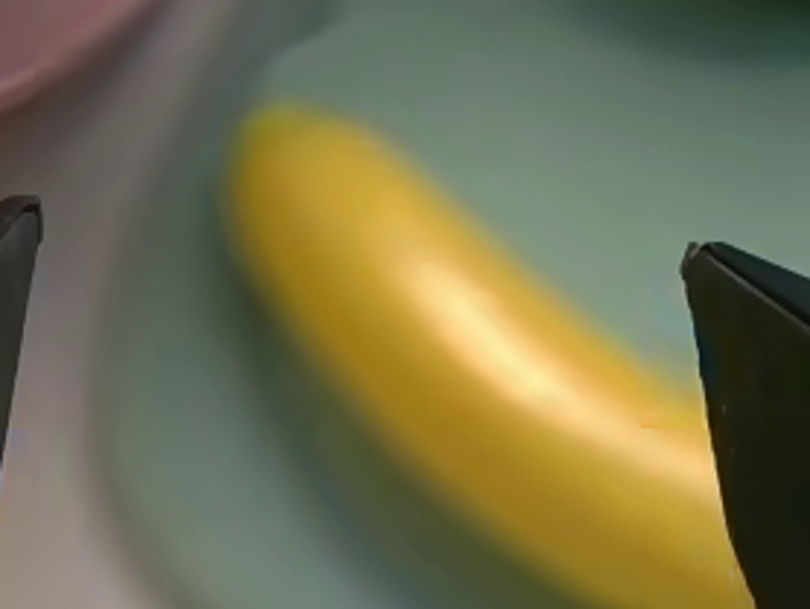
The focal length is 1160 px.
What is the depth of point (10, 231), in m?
0.115
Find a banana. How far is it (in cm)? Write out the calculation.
Pixel: (505, 400)
Edges: (431, 490), (575, 311)
Size in pixels = √((575 - 431)² + (490 - 311)²) = 230 px
Actual size ≈ 3.8 cm
Distance from the camera = focal length × actual size / size in pixels = 1160 × 3.8 / 230 = 19.2 cm
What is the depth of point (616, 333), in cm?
22.1
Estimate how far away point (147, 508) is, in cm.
20.2
